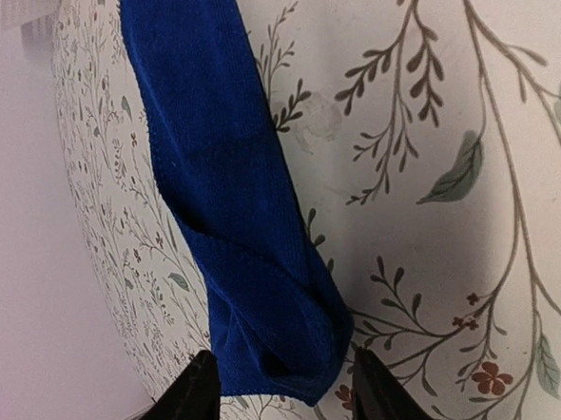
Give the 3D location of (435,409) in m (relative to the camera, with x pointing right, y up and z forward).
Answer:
(0.065, -0.086, 0.110)

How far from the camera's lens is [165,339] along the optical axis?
1.089ft

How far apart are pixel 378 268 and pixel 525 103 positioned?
75mm

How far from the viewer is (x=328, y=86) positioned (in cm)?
10.6

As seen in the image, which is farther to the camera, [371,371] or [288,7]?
[288,7]

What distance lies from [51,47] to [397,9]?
64.1 centimetres

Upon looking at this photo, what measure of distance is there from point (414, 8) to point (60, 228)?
0.63m

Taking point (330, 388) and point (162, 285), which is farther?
point (162, 285)

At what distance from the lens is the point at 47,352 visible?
47.7cm

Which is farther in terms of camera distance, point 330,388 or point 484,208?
point 330,388

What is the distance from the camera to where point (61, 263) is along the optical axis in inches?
20.09

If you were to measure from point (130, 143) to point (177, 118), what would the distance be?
13.4 centimetres

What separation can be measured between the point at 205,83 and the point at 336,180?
68mm

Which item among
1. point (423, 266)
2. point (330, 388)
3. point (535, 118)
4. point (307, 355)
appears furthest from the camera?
point (330, 388)

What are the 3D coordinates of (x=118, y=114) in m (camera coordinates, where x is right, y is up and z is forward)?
(-0.141, 0.082, 0.250)

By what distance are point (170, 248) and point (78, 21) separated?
0.32 meters

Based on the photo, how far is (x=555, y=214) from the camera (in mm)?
66

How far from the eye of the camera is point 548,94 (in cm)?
6.0

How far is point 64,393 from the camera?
0.49m

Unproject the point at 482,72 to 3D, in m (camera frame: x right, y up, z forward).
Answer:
(0.055, 0.037, 0.070)

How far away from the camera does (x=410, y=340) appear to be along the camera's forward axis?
0.365ft

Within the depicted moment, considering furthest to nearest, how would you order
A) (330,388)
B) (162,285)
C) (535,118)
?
1. (162,285)
2. (330,388)
3. (535,118)

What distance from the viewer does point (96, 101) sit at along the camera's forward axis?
0.29 m
